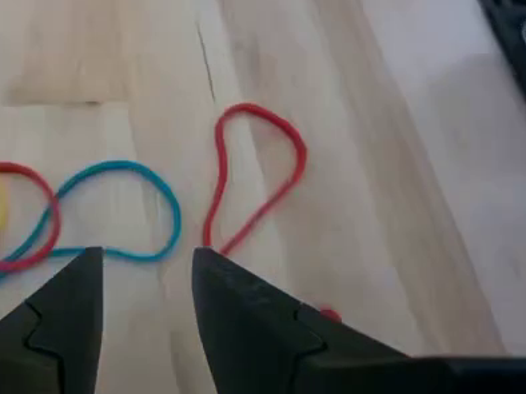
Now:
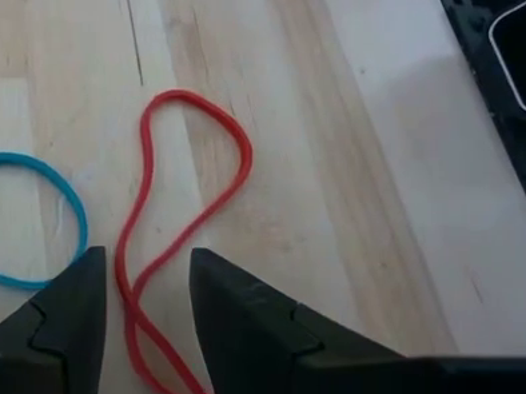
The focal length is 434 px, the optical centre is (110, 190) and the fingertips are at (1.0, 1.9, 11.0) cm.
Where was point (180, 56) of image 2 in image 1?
[244, 73]
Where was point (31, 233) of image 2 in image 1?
[138, 220]
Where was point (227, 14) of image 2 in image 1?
[281, 34]
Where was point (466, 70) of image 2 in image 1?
[504, 66]
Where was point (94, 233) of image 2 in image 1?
[185, 218]
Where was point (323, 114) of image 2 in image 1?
[366, 115]
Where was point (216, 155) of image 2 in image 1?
[277, 156]
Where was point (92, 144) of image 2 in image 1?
[179, 151]
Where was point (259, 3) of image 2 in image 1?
[309, 22]
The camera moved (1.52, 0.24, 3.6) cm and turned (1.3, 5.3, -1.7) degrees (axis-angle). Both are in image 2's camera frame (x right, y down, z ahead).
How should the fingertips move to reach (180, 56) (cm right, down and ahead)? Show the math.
Same point in image 1: (244, 73)
Lens distortion: small
Corrected for the turn = (244, 73) rotated by (-1.3, -5.3, 1.7) degrees = (204, 89)
Disparity in y = 89 − 56 = 33 px
Pixels from centre = 89 − 190 = -101 px
Depth = (focal length × move down − pixels from centre × move ahead) / disparity = (434 × 0.24 − (-101) × 3.6) / 33 = (104.16 − (-363.6)) / 33 = 467.76 / 33 = 14.2 cm
Right of the camera = (x − centre x) × depth / focal length = (180 − 110) × 14.2 / 434 = 2.3 cm
Down from the camera = (y − centre y) × depth / focal length = (56 − 190) × 14.2 / 434 = -4.4 cm
Offset = (right, down, depth) − fingertips = (2.3, -4.4, 14.2) − (1.0, 1.9, 11.0) = (1.3, -6.3, 3.2) cm
Would closing now pinch that exact spot? no
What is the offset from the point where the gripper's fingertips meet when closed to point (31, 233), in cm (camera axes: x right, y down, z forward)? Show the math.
Same point in image 1: (138, 220)
Lens distortion: small
Corrected for the turn = (138, 220) rotated by (-1.3, -5.3, 1.7) degrees = (97, 230)
Disparity in x = 97 − 31 = 66 px
Pixels from centre = 97 − 110 = -13 px
Depth = (focal length × move right − pixels from centre × move ahead) / disparity = (434 × 1.52 − (-13) × 3.6) / 66 = (659.68 − (-46.8)) / 66 = 706.48 / 66 = 10.7 cm
Right of the camera = (x − centre x) × depth / focal length = (31 − 110) × 10.7 / 434 = -1.9 cm
Down from the camera = (y − centre y) × depth / focal length = (233 − 190) × 10.7 / 434 = 1.1 cm
Offset = (right, down, depth) − fingertips = (-1.9, 1.1, 10.7) − (1.0, 1.9, 11.0) = (-2.9, -0.8, -0.3) cm
Would closing now pinch that exact spot? maybe
